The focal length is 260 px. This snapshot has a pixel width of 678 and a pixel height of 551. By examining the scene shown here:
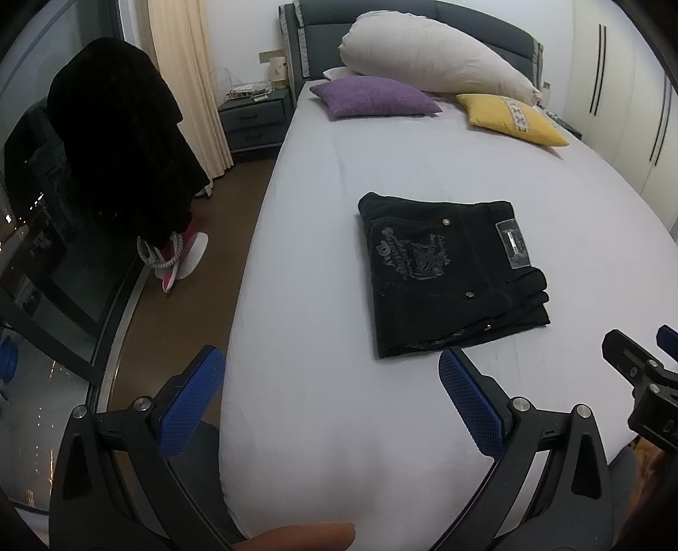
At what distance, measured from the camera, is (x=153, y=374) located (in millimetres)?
846

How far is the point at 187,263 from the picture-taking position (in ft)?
3.80

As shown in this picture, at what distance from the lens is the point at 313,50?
4.322ft

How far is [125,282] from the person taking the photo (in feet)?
3.42

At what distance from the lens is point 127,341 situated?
0.94 meters
